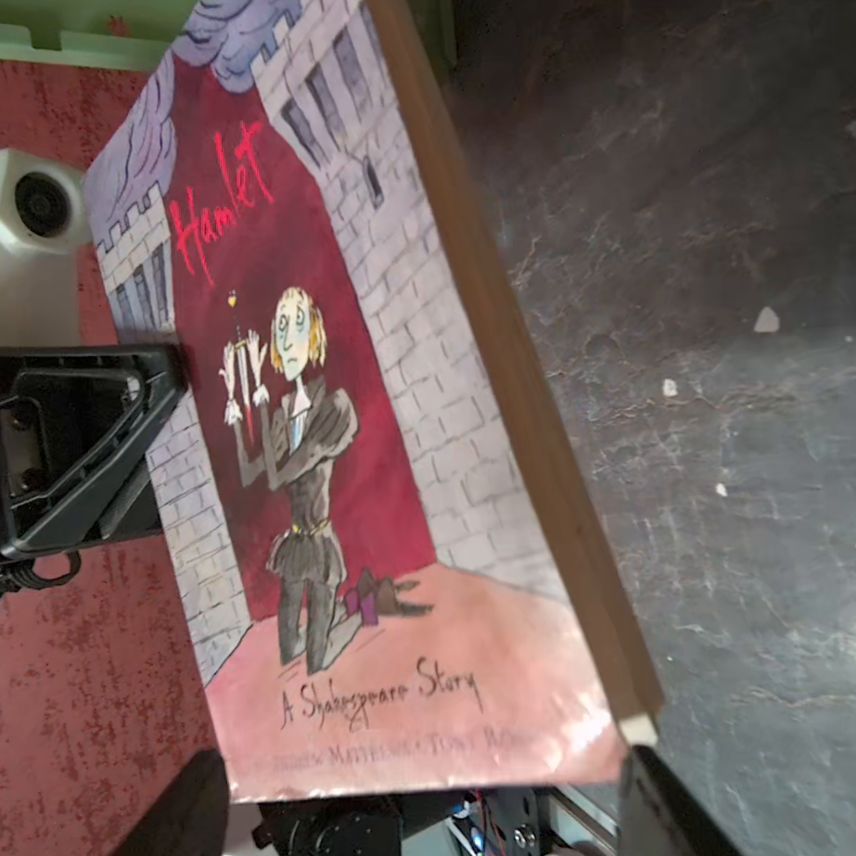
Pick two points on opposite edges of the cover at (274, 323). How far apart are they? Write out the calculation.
Actual span ≈ 19.5 cm
Opposite edges: (177, 40), (434, 786)
Apparent span = √((434 − 177)² + (786 − 40)²) = 789 px
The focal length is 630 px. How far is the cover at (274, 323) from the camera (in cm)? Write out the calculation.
Distance = focal length × actual span ÷ apparent span = 630 × 19.5 ÷ 789 = 15.6 cm
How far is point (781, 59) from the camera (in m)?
0.204
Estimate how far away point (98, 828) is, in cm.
64.3
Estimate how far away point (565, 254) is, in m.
0.304
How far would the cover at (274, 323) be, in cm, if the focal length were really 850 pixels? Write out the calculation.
Distance = focal length × actual span ÷ apparent span = 850 × 19.5 ÷ 789 = 21.0 cm
